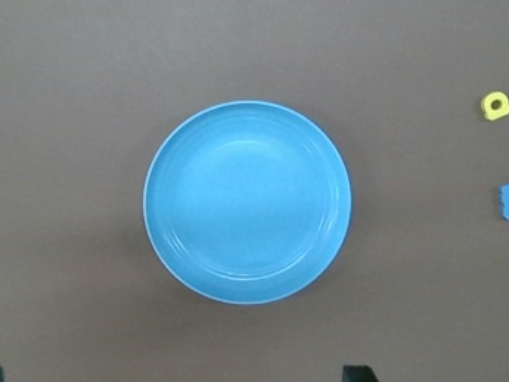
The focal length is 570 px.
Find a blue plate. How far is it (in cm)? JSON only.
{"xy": [247, 189], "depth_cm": 55.8}
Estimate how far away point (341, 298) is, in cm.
57.8
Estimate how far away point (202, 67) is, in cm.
55.0
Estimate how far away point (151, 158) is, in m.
0.560
